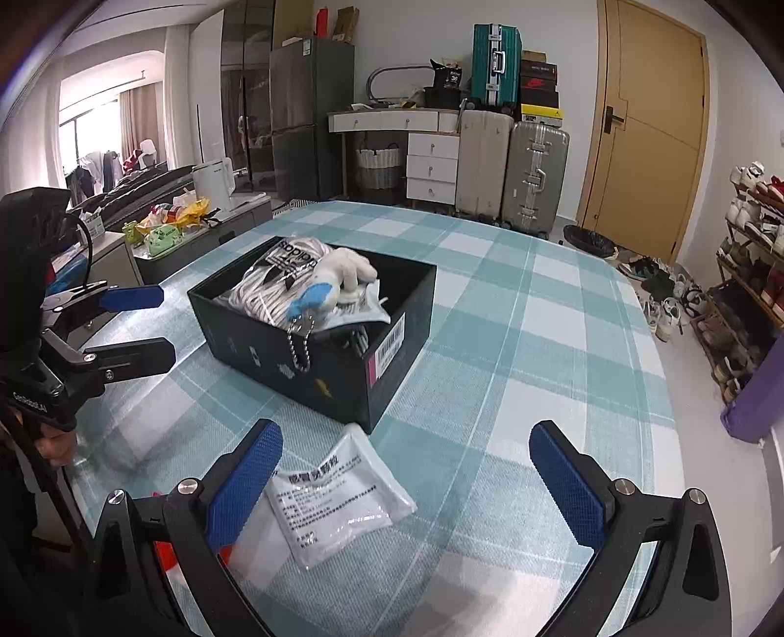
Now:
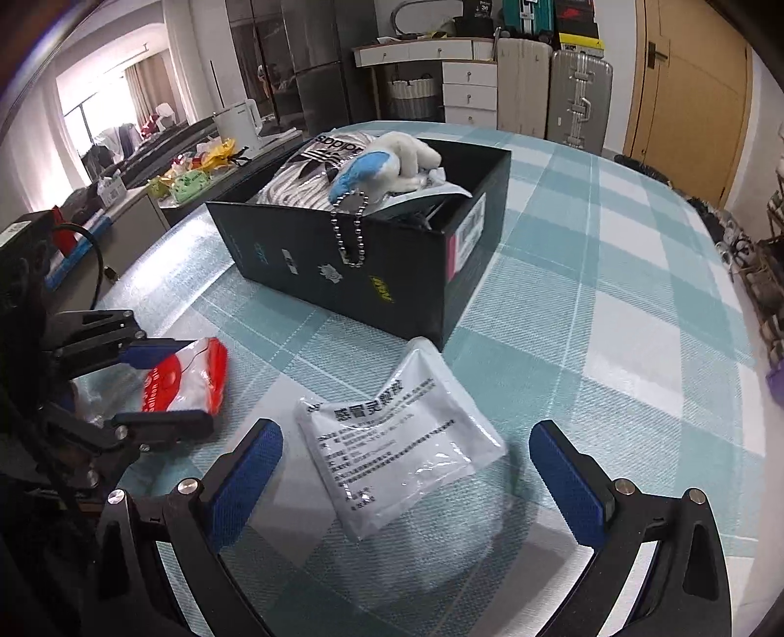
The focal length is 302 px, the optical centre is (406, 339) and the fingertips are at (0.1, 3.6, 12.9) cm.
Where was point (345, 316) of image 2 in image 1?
[297, 402]
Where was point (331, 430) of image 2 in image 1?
[286, 490]
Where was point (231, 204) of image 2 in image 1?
[208, 301]
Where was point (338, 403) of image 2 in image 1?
[291, 470]
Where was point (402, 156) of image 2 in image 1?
[344, 277]
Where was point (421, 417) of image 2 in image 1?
[351, 483]
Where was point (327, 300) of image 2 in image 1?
[283, 388]
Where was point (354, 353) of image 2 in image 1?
[303, 432]
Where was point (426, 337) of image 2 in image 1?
[358, 423]
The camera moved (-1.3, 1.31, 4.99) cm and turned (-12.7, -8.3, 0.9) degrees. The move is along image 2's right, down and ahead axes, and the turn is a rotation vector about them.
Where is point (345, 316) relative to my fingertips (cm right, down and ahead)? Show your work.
Same point in image 1: (297, 402)
Lens distortion: too large to triangulate
Depth by eye ≈ 17.8 cm
Right of the camera = (x − centre x) × depth / focal length = (345 − 406) × 17.8 / 302 = -3.6 cm
Down from the camera = (y − centre y) × depth / focal length = (316 − 339) × 17.8 / 302 = -1.4 cm
Offset = (right, down, depth) − fingertips = (-3.6, -1.4, 17.8) − (0.1, 3.6, 12.9) = (-3.7, -5.0, 4.9) cm
If I closed now, would that point be between the fingertips? no
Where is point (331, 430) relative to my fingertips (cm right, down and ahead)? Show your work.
Same point in image 1: (286, 490)
Lens distortion: too large to triangulate
Depth by eye ≈ 12.1 cm
Right of the camera ≈ -3.2 cm
Down from the camera ≈ 3.8 cm
Offset = (right, down, depth) − fingertips = (-3.2, 3.8, 12.1) − (0.1, 3.6, 12.9) = (-3.3, 0.2, -0.8) cm
If I closed now, would that point be between the fingertips? maybe
